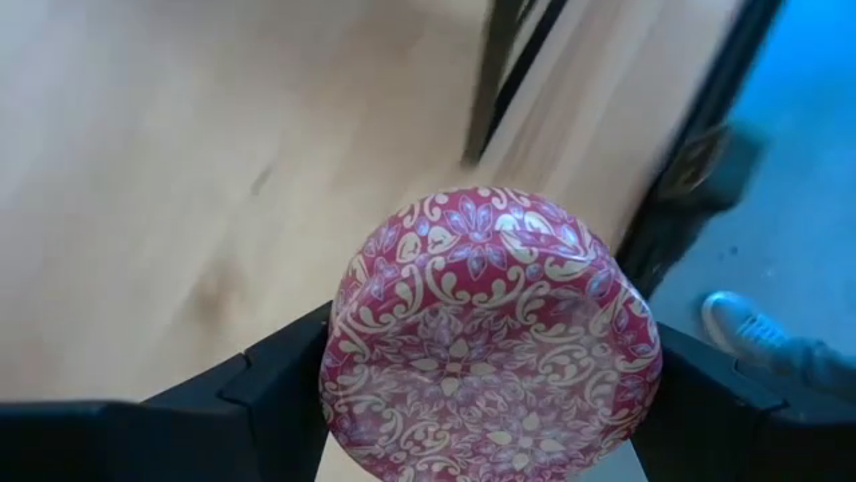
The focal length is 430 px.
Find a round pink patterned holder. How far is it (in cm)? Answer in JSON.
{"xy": [488, 334], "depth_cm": 6.8}
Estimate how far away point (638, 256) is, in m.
0.289
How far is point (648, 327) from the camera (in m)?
0.070
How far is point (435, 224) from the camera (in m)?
0.073
